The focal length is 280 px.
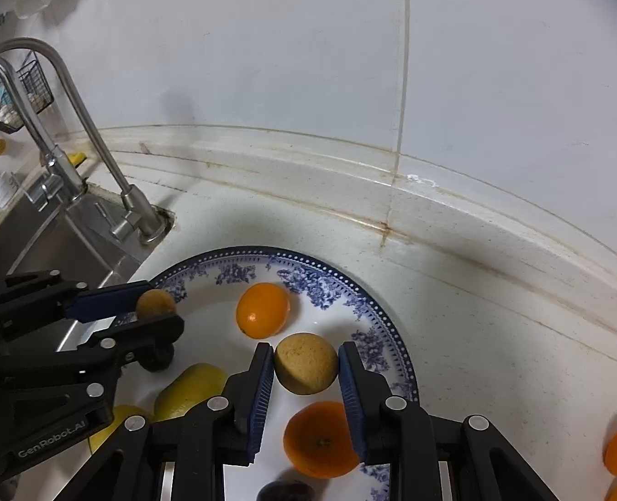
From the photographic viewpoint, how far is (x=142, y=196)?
0.775 ft

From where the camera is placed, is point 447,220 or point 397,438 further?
point 447,220

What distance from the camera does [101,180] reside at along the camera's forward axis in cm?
35.2

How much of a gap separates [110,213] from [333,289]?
1.036ft

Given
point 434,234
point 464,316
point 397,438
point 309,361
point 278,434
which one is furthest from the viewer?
point 434,234

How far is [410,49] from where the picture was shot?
0.121 metres

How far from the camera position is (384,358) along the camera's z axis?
0.478ft

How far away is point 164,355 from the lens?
0.151 m

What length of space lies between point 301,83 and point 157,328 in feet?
0.581

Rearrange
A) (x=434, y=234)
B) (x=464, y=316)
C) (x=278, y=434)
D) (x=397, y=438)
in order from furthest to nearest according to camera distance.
1. (x=434, y=234)
2. (x=464, y=316)
3. (x=278, y=434)
4. (x=397, y=438)

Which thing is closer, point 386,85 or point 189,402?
point 189,402

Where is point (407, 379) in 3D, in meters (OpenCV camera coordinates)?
(0.054, 0.069, 0.135)

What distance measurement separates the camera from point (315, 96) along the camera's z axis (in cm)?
17.6

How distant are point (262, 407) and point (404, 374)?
0.089 m

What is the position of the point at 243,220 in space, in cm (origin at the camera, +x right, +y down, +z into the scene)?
(-5.7, -2.7, 24.3)

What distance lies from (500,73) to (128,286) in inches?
9.54

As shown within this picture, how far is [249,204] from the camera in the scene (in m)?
0.254

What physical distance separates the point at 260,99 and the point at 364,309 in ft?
0.571

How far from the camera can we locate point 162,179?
0.306m

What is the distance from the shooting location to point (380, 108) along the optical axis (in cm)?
16.1

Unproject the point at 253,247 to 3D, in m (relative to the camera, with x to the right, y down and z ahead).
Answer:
(-0.039, -0.003, 0.200)

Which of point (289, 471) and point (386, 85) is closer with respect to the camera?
point (289, 471)

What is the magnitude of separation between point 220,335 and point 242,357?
2.2 centimetres
